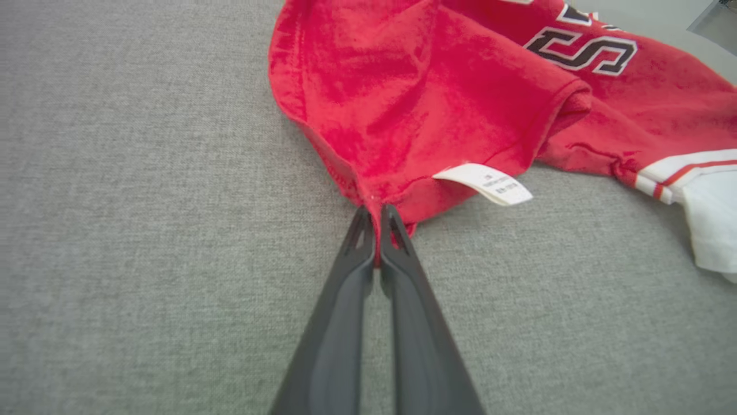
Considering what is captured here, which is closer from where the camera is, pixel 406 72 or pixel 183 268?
pixel 183 268

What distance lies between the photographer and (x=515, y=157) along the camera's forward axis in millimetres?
147

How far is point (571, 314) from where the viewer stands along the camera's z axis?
0.118m

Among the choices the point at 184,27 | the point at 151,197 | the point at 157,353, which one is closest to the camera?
the point at 157,353

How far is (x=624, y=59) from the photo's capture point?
171 mm

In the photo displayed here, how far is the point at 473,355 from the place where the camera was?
0.106 meters

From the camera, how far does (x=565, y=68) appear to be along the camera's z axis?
0.178m

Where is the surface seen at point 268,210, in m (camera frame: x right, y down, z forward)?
(-0.042, 0.005, 0.118)

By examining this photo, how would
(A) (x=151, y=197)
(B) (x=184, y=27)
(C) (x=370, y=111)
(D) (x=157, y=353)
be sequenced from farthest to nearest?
(B) (x=184, y=27) > (C) (x=370, y=111) > (A) (x=151, y=197) > (D) (x=157, y=353)

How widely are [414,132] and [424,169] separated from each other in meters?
0.024

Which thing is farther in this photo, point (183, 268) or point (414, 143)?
point (414, 143)

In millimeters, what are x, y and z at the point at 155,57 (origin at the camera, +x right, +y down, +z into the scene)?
(-120, -80, 153)

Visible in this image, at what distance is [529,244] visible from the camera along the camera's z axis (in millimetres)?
129

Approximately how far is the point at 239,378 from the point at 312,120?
0.109 metres

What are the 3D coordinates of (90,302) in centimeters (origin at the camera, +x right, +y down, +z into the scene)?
(-9.7, 3.6, 9.3)

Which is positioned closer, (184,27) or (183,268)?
(183,268)

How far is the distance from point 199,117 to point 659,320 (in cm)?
24.0

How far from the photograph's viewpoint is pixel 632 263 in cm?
13.4

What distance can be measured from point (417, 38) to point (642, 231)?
158mm

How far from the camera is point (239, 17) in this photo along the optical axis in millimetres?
183

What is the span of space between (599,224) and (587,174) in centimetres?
3.1

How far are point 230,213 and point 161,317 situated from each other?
0.043m

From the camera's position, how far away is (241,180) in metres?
0.122
